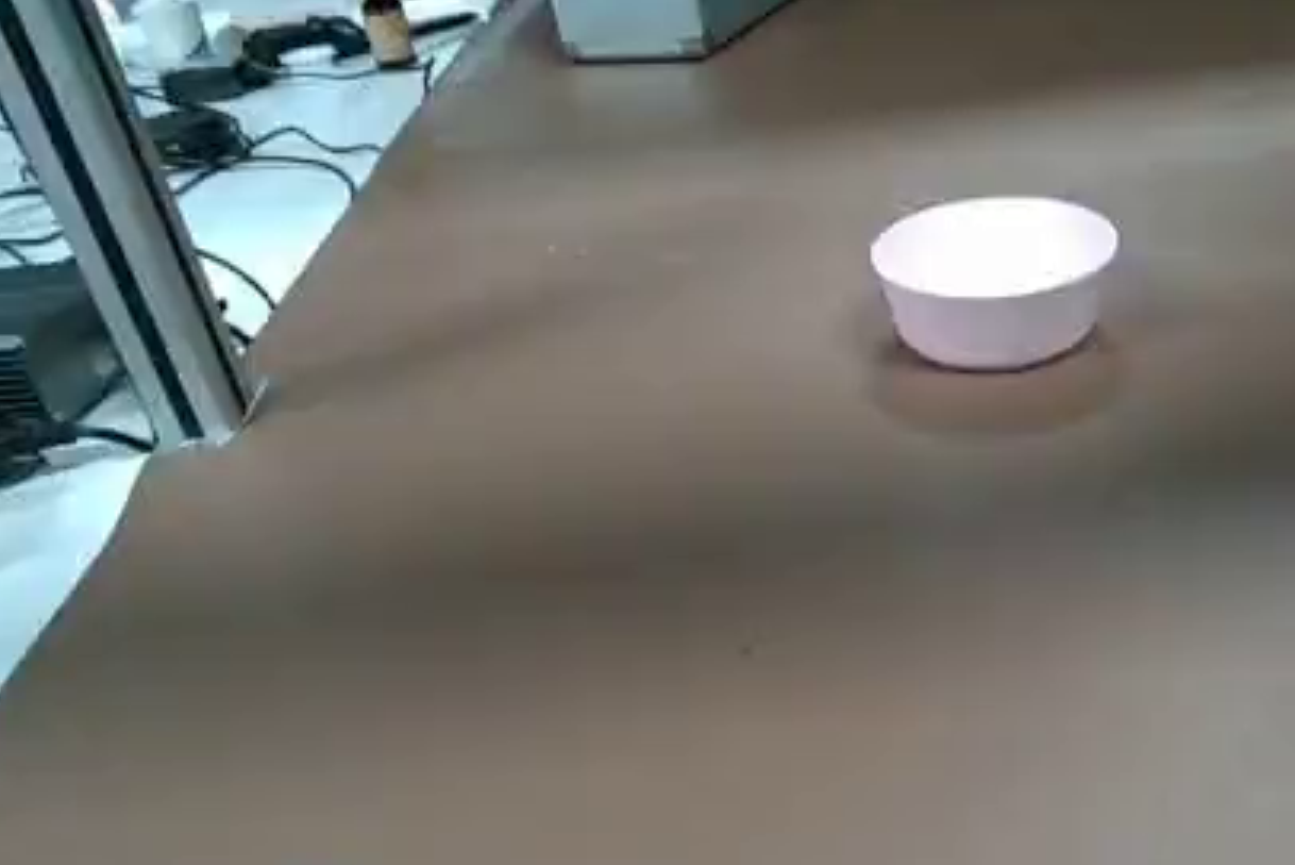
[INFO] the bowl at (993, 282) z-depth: 617 millimeters.
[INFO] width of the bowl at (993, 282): 101 millimeters.
